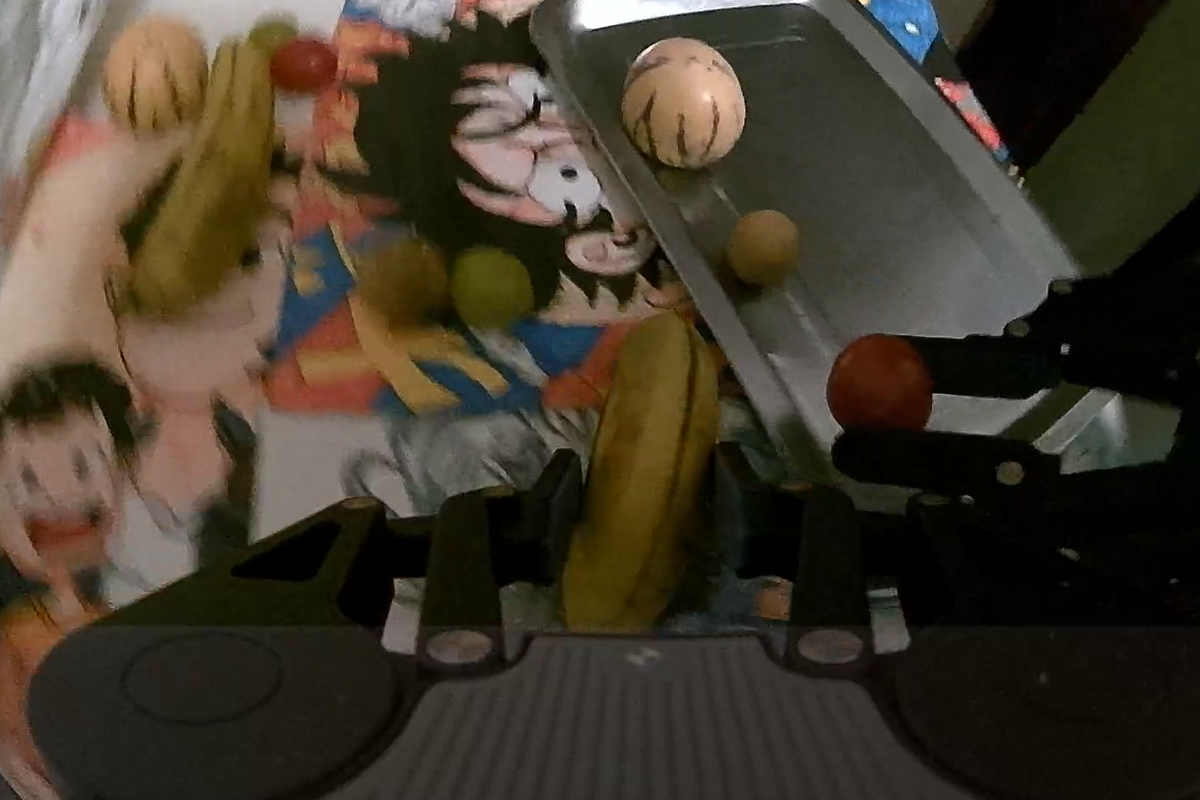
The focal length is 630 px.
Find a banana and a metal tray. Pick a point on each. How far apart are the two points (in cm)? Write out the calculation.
Banana: at (647, 470), depth ≈ 13.2 cm
Metal tray: at (920, 163), depth ≈ 30.0 cm
Difference across the image ≈ 18.0 cm
Depth difference = 30.0 - 13.2 = 16.8 cm
Distance = √(difference across the image² + depth difference²) = √(18.0² + 16.8²) = 24.6 cm
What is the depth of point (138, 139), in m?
0.20
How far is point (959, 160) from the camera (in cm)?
30.4
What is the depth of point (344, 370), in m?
0.18
